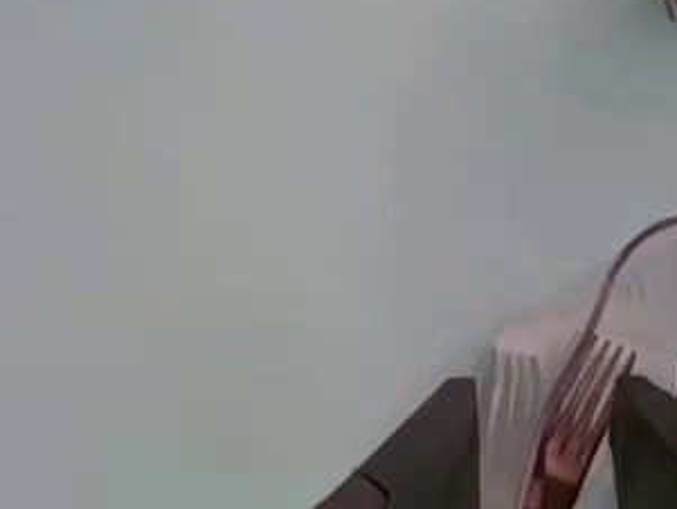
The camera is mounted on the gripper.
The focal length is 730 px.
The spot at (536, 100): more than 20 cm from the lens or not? Yes.
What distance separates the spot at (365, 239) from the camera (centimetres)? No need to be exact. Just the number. 27
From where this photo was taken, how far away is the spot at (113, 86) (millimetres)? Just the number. 269
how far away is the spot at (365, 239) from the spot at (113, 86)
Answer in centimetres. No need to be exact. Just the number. 10
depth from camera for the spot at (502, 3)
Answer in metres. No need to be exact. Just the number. 0.30
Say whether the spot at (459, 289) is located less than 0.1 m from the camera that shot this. No.
